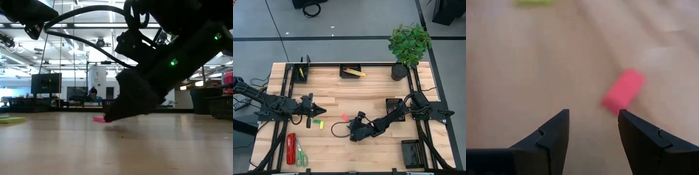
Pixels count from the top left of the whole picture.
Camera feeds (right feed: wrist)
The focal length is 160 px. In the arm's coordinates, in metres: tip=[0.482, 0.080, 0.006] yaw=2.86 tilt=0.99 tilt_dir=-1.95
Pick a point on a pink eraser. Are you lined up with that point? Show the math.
Pink eraser: pixel (622, 91)
Going straight down, the gripper lands at: (591, 124)
Error right in the image ~ 0.029 m
Error up in the image ~ 0.030 m
Image right, in the arm's axes = (cos(yaw), sin(yaw)) = (cos(2.86), sin(2.86)) = (-0.961, 0.278)
Image up, in the arm's axes = (-sin(yaw), cos(yaw)) = (-0.278, -0.961)
Move = error right * image right + error up * image up = 0.029 * (-0.961, 0.278) + 0.030 * (-0.278, -0.961) = (-0.036, -0.021) m
New position = tip + move = (0.482, 0.080) + (-0.036, -0.021) = (0.446, 0.059) m
Distance to move = sqrt((-0.036)**2 + (-0.021)**2) = 0.042 m
Lined up (within 0.02 m)? 0.042 >= 0.02, so no
